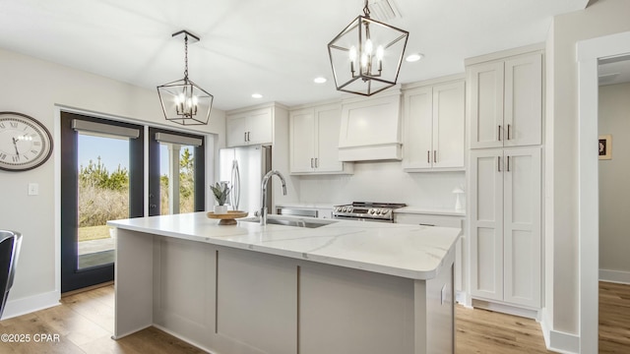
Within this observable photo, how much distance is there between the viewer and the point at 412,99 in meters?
3.58

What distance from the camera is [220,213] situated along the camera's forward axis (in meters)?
2.25

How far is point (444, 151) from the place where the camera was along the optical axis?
11.1 feet

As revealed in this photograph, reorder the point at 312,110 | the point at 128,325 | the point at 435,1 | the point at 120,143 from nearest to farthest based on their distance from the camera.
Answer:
1. the point at 435,1
2. the point at 128,325
3. the point at 120,143
4. the point at 312,110

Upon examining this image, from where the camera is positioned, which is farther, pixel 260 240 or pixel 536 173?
pixel 536 173

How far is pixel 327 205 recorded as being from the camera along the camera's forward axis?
4.25 metres

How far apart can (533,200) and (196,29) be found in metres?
3.16

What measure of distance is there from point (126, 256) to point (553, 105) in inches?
136

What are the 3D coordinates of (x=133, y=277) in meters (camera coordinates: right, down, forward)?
(-1.46, 0.81, 2.38)

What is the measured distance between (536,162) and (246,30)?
8.84 feet

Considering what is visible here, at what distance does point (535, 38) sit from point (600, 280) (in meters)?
3.19

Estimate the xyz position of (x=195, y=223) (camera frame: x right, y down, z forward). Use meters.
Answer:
(-0.92, 0.36, 2.28)

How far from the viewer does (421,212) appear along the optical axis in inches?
127

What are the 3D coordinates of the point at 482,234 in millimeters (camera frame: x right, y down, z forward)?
(1593, 547, 2807)

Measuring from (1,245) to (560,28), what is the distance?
135 inches

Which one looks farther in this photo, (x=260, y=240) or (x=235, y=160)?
(x=235, y=160)

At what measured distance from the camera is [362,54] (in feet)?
4.34

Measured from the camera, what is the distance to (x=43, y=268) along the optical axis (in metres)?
2.91

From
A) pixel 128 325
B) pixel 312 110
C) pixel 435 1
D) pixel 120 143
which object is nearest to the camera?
pixel 435 1

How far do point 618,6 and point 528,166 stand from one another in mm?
1243

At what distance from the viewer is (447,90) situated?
11.0ft

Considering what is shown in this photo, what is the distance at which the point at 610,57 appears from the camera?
201cm

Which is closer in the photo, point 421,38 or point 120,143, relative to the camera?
point 421,38
